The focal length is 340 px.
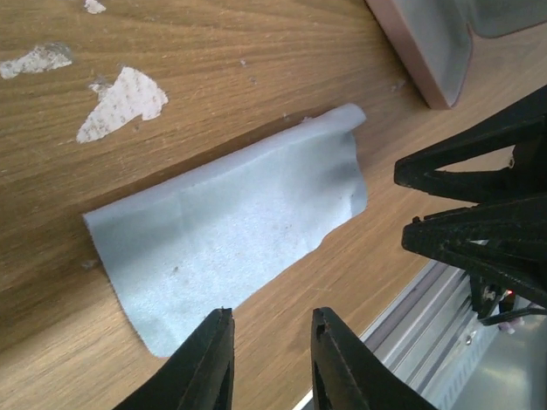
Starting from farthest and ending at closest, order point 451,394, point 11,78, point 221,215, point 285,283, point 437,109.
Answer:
point 451,394, point 437,109, point 285,283, point 221,215, point 11,78

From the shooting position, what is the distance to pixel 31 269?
102 mm

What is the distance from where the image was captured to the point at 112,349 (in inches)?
4.72

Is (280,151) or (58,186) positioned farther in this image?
(280,151)

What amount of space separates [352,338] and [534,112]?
0.130 meters

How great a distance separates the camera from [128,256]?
0.395 feet

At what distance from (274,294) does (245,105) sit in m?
0.090

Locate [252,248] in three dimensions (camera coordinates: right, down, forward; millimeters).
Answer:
(-10, 20, 157)

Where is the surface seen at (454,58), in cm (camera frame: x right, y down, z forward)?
(12.8, -10.4, 24.1)

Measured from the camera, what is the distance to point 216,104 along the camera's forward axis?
0.139 m

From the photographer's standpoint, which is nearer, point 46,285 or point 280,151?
point 46,285

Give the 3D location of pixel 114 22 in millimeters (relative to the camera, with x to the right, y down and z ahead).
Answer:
(-52, -60, 111)

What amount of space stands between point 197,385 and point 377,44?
0.685 ft

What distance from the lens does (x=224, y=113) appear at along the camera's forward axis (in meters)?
0.142

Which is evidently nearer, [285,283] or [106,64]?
[106,64]

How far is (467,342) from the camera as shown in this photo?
1.133 feet

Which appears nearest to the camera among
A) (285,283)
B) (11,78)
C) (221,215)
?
(11,78)

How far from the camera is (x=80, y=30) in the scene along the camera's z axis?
105 millimetres

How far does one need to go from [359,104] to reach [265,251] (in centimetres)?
10.4

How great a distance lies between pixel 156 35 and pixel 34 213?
0.237 feet

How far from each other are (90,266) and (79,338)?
0.080 feet

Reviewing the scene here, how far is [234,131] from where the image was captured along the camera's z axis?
0.146 m

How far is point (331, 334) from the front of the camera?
0.074 meters
